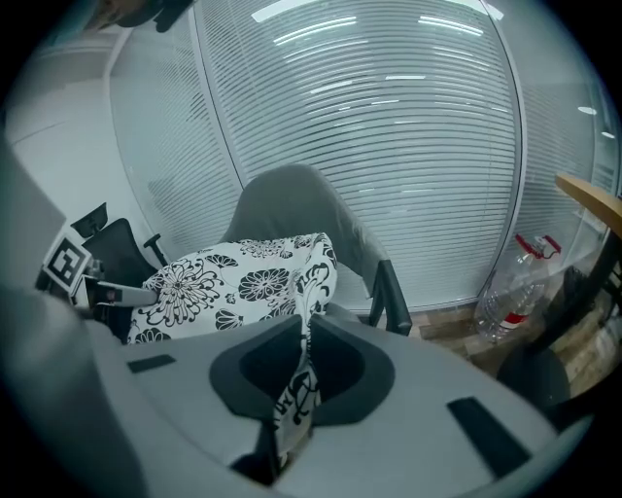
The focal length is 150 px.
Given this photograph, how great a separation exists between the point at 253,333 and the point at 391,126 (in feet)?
1.761

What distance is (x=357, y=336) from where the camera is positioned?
0.249 feet

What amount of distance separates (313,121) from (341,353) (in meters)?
0.527

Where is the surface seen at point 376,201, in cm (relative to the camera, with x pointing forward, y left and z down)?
(46.3, -21.9, -15.3)

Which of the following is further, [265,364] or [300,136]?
[300,136]

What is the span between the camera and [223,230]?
680 mm

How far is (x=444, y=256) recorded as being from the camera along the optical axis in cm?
51.0

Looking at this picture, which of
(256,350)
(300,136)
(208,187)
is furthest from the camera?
(208,187)

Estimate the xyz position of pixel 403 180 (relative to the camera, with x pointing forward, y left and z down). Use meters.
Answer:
(0.401, -0.294, -0.213)

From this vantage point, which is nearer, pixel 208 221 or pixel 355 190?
pixel 355 190

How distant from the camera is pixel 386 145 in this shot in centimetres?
35.7

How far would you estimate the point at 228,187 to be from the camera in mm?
540

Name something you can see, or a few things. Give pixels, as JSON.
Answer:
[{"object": "cushion", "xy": [233, 278]}]

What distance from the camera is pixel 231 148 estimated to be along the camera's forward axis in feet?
1.462

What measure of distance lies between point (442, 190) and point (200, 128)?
0.929 metres

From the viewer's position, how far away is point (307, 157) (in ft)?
1.404

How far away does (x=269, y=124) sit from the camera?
1.261 ft

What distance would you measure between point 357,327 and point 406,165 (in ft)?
1.619
